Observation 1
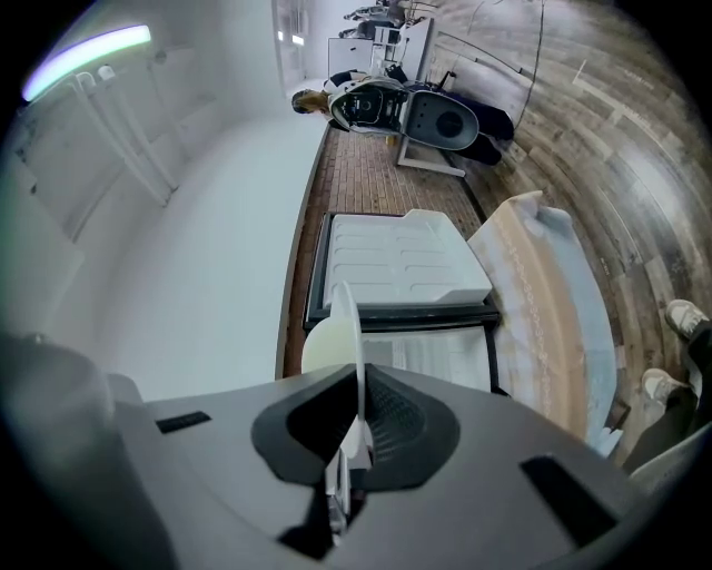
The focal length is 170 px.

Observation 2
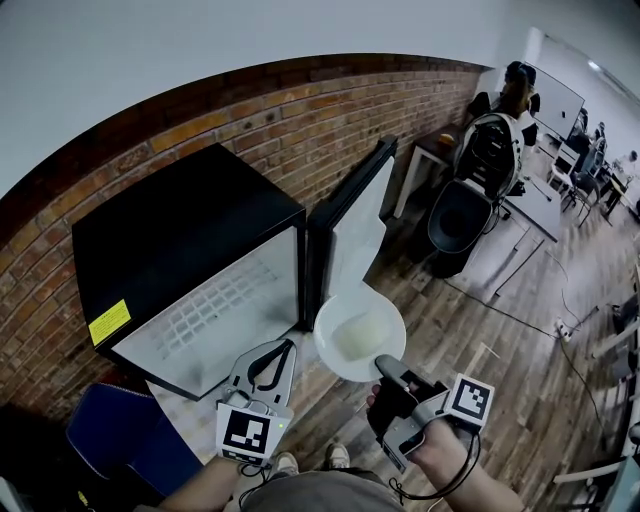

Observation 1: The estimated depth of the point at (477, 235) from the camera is 18.0 inches.
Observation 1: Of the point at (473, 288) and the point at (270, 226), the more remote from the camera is the point at (270, 226).
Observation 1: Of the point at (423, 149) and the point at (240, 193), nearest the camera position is the point at (240, 193).
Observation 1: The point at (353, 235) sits 19.0 inches from the camera.
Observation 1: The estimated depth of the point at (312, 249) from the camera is 37.0 inches.
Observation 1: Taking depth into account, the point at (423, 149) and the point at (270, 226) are 73.9 inches apart.
